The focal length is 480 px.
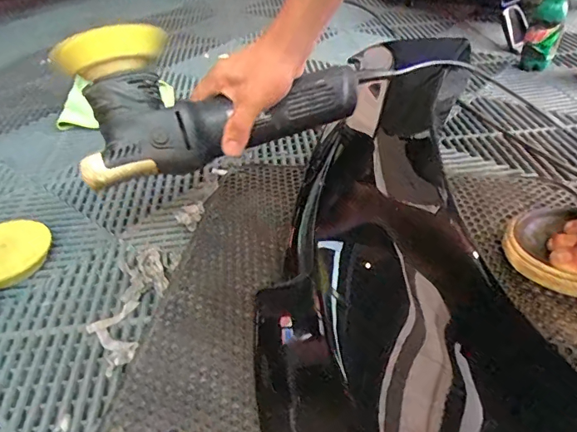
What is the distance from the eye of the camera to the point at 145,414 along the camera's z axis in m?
0.378

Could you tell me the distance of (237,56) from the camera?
18.75 inches

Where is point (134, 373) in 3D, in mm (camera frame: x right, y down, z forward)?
(-132, 134, 406)

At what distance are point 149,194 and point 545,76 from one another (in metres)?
0.705

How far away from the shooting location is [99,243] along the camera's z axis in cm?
56.5

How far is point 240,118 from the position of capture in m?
0.466

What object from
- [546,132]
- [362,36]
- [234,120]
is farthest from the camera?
[362,36]

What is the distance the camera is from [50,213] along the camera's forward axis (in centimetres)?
61.1

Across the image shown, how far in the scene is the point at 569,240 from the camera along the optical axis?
45.5 centimetres

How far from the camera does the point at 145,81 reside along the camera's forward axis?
0.470 meters

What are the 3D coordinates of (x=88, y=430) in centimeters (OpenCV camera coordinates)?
(-16.0, 17.2, 38.0)

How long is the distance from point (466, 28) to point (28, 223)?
0.936m

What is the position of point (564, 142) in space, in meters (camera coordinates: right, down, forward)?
(0.394, -0.105, 0.677)

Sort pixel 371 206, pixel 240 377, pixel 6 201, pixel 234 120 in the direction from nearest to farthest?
pixel 240 377 → pixel 234 120 → pixel 371 206 → pixel 6 201

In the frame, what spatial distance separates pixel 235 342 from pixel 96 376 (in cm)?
12.7

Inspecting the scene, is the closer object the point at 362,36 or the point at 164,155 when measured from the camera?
the point at 164,155

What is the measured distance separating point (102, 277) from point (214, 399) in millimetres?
215

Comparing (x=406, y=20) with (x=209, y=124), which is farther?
(x=406, y=20)

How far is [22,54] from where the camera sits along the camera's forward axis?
1215 millimetres

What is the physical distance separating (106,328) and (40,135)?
0.457m

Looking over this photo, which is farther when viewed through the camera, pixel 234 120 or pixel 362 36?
pixel 362 36

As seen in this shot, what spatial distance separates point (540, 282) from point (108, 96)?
0.447 metres

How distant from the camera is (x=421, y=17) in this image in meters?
1.148
